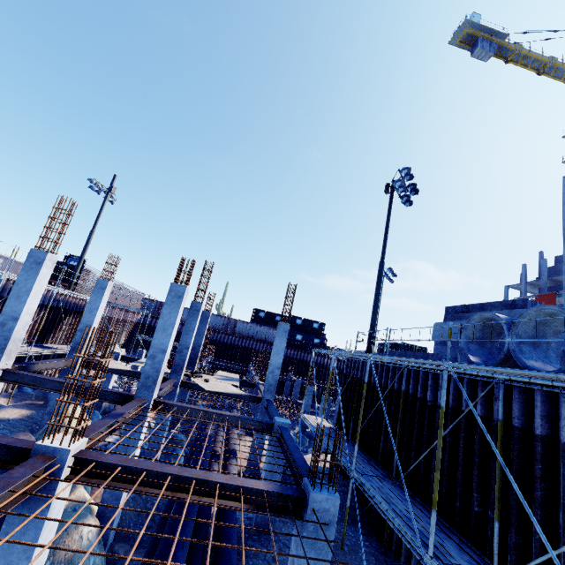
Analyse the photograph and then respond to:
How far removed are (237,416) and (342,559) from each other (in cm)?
526

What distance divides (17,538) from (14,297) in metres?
8.00

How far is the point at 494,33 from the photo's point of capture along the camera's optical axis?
39344 mm

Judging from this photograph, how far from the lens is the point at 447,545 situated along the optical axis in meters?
6.39

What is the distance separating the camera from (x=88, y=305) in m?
14.6

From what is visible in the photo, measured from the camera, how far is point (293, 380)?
30.3 m

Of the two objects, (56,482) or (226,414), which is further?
(226,414)

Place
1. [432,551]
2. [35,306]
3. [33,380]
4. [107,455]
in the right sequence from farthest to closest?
[35,306] → [33,380] → [432,551] → [107,455]

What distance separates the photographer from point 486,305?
12969 mm

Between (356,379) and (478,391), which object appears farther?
(356,379)

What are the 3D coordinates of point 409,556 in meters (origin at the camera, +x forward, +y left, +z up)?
(8.54, -3.83, -8.29)

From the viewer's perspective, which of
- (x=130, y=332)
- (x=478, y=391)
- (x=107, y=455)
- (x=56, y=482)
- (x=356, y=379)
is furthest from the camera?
(x=130, y=332)

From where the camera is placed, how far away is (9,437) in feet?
17.0

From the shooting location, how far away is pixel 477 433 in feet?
23.7

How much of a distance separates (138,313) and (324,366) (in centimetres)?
2631

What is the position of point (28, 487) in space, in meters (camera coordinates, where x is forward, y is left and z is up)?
(4.50, 4.05, -3.27)

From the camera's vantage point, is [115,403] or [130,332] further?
[130,332]

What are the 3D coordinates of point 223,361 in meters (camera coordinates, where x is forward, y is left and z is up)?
(34.31, 7.13, -9.60)

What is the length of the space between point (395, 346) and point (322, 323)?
60.5ft

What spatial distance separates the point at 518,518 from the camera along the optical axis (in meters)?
5.87

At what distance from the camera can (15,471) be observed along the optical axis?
4238mm

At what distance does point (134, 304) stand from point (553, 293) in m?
69.8

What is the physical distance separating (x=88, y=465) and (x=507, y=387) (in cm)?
922
